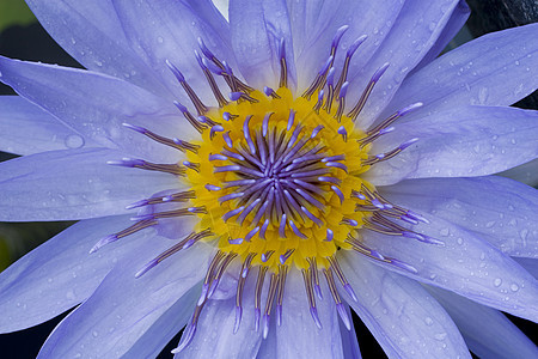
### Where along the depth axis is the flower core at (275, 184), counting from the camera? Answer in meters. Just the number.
0.173

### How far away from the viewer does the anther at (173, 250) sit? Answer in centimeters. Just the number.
18.2

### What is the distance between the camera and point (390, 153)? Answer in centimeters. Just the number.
17.5

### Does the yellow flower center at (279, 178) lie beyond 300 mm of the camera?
No

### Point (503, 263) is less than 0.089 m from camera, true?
No

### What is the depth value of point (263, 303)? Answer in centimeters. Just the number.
18.5

